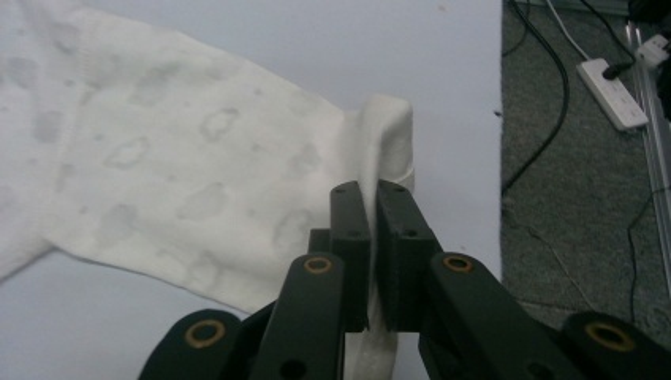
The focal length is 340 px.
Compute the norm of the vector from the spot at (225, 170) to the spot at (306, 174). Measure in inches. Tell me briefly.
They're about 1.4 inches apart.

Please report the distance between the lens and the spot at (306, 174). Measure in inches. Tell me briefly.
Roughly 5.7 inches.

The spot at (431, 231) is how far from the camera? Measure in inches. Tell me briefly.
3.1 inches from the camera.

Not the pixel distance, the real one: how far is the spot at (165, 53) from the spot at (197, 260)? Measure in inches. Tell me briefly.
The distance is about 3.9 inches.

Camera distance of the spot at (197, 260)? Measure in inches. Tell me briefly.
Around 5.2 inches.

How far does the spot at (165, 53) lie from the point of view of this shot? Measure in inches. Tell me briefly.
I'd estimate 6.3 inches.

